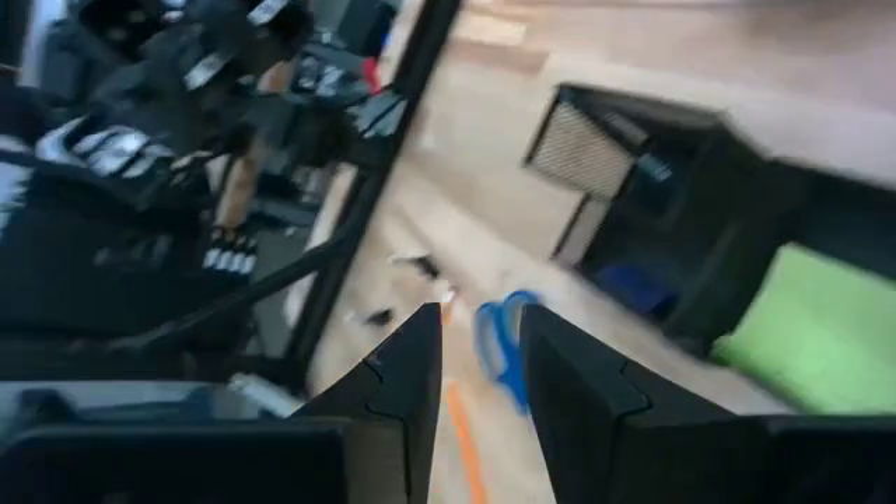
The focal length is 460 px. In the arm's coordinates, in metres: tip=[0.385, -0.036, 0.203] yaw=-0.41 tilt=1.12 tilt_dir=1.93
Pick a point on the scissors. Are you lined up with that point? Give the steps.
Scissors: pixel (499, 343)
Going straight down, the gripper lands at: (815, 369)
Error right in the picture ≈ -0.216 m
Error up in the picture ≈ 0.038 m
Picture right, in the arm's axes = (cos(yaw), sin(yaw)) = (cos(-0.41), sin(-0.41)) = (0.917, -0.399)
Picture up, in the arm's axes = (-sin(yaw), cos(yaw)) = (0.399, 0.917)
Move = error right × picture right + error up × picture up = -0.216 × (0.917, -0.399) + 0.038 × (0.399, 0.917) = (-0.183, 0.121) m
Target = tip + move = (0.385, -0.036) + (-0.183, 0.121) = (0.202, 0.085) m
Length of the move = √((-0.183)² + 0.121²) = 0.219 m
Lined up (within 0.02 m)? 0.219 ≥ 0.02, so no
